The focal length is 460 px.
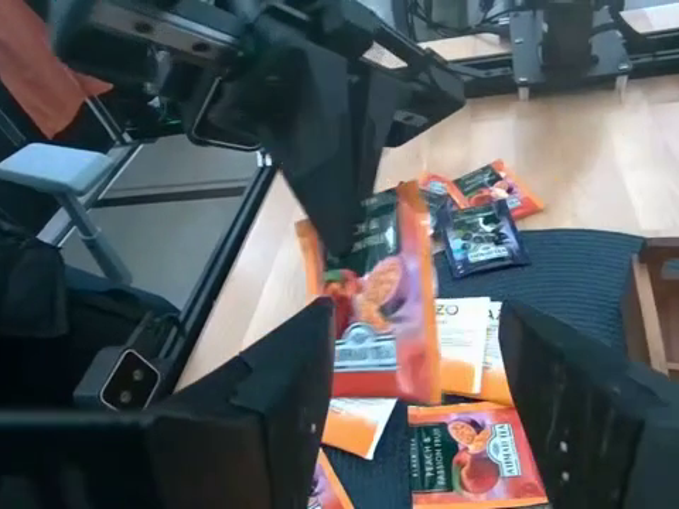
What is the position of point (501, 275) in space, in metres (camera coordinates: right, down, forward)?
(0.134, 0.017, 0.371)

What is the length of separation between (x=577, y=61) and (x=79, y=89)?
7.988 feet

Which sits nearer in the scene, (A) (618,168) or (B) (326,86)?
(B) (326,86)

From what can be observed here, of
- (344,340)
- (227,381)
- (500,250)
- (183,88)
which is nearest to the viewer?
(227,381)

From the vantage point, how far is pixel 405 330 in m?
0.154

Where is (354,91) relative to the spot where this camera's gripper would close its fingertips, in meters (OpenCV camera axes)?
(-0.013, -0.086, 0.082)

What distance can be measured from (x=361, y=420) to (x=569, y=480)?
24.9 cm

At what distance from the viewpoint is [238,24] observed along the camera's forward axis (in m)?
0.179

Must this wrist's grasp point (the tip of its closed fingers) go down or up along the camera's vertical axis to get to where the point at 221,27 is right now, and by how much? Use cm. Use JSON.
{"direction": "up", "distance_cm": 10.3}

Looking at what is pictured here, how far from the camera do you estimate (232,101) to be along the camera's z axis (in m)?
0.189

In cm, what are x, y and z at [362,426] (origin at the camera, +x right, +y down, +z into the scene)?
(1.6, 11.5, 30.8)

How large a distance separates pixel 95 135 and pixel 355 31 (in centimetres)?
268.2

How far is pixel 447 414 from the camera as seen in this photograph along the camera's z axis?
299 millimetres

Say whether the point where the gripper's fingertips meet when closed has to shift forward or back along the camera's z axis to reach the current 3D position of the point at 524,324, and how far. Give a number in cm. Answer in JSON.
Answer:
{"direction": "back", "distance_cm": 1.8}

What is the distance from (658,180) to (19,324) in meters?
0.675

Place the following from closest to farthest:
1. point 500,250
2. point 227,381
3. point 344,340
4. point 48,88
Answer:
1. point 227,381
2. point 344,340
3. point 500,250
4. point 48,88

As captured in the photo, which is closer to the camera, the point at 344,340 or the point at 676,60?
the point at 344,340

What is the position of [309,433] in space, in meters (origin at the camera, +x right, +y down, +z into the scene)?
(-0.006, 0.035, 0.091)

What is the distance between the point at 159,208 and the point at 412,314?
213.2cm

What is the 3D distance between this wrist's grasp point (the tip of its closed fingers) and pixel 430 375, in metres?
0.048

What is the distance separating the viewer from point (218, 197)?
2.035 meters

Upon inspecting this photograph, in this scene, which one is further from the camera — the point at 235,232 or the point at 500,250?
the point at 235,232

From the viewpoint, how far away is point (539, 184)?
0.432 metres

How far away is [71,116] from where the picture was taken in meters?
2.273

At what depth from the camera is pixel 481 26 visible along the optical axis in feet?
2.290

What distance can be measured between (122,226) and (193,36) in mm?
2122

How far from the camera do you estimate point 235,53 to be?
0.590 feet
